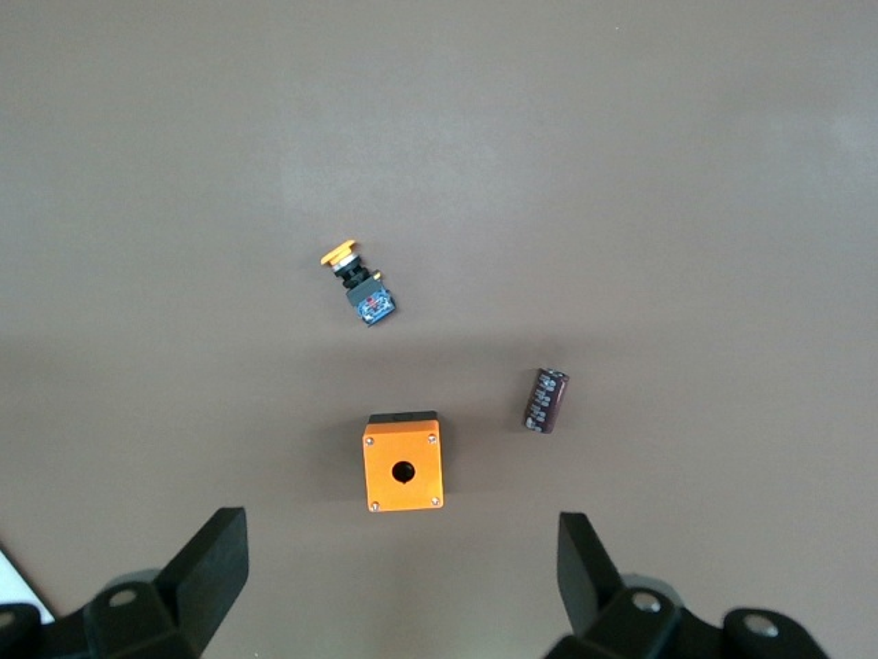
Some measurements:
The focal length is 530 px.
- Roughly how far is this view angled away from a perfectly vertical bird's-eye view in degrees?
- 9°
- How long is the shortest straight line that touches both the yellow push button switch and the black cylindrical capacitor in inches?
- 3.5 inches
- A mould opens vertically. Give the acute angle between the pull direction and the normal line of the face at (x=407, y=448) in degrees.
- 3°
